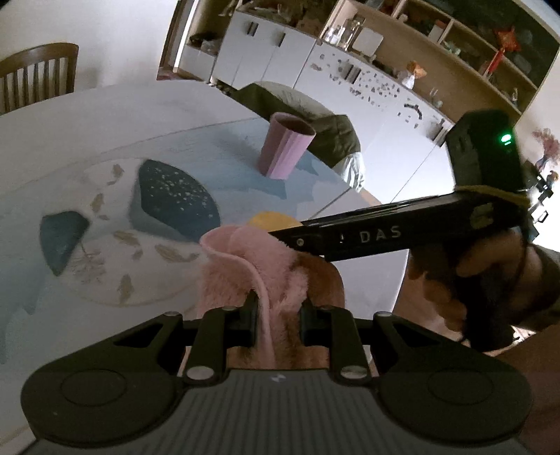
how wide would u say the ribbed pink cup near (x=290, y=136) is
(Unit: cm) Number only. 6.7
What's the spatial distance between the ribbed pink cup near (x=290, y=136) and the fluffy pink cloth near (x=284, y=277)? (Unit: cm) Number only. 30.7
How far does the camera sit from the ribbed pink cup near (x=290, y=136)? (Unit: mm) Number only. 388
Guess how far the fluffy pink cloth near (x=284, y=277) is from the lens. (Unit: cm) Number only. 13.4
